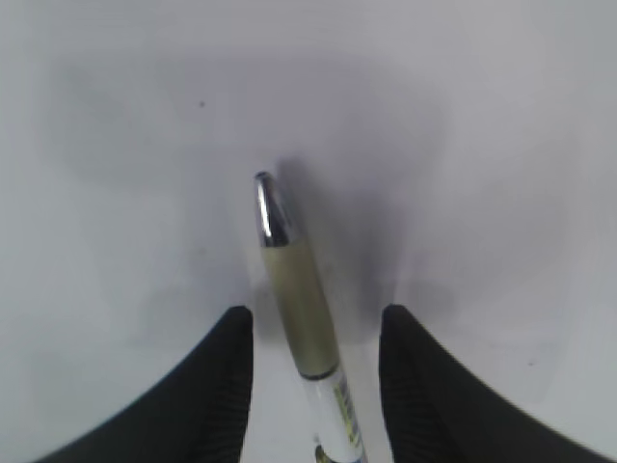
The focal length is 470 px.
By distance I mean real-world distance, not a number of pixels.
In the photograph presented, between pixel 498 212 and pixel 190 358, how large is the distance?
0.077 meters

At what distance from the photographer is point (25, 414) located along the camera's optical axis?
0.135m

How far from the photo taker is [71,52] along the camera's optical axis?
9.4cm

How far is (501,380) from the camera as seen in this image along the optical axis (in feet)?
0.451

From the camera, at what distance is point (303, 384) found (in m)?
0.128

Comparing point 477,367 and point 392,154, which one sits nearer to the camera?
point 392,154

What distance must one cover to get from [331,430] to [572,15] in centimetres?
11.5

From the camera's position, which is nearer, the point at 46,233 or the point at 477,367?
the point at 46,233

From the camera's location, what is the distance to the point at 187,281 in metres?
0.118

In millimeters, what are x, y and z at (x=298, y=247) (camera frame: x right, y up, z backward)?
(-2, -7, -107)

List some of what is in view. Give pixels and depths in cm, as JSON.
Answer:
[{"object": "pen", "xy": [289, 280], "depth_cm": 11.0}]

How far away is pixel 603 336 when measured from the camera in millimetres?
132

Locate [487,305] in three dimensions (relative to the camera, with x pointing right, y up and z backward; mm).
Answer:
(47, -24, -126)

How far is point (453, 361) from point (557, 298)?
5.2cm

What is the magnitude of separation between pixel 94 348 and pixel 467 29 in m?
0.118

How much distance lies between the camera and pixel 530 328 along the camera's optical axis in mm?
130

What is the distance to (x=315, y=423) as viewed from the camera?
138 millimetres
